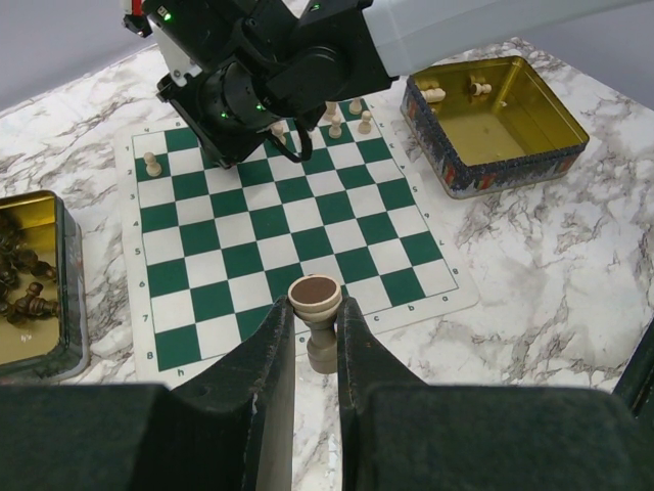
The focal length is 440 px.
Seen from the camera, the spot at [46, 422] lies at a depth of 3.3 centimeters.
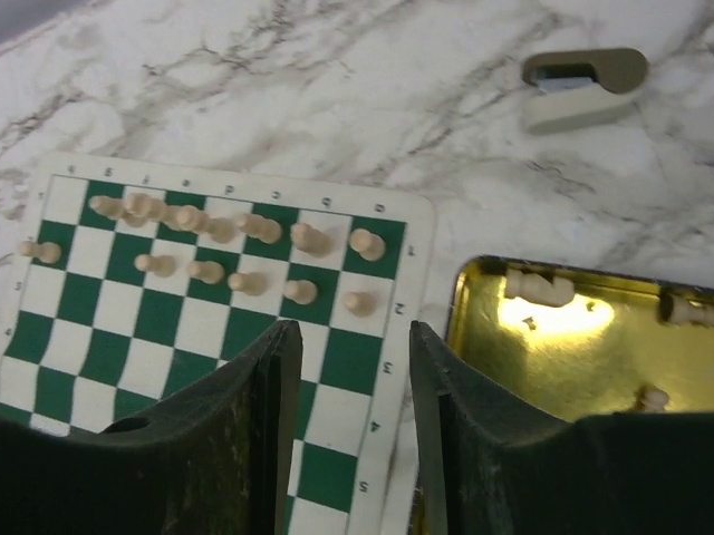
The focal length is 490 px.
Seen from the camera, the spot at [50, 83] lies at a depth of 41.5 centimeters.
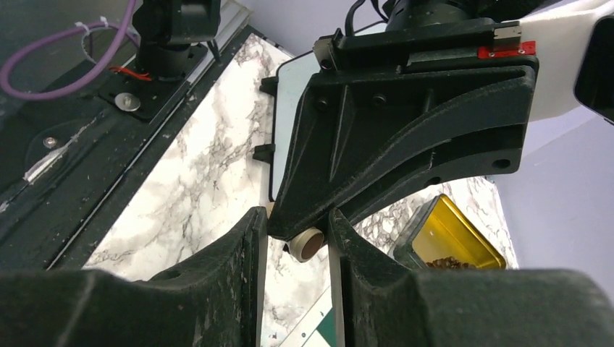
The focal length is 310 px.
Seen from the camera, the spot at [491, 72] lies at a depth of 12.1 centimeters.
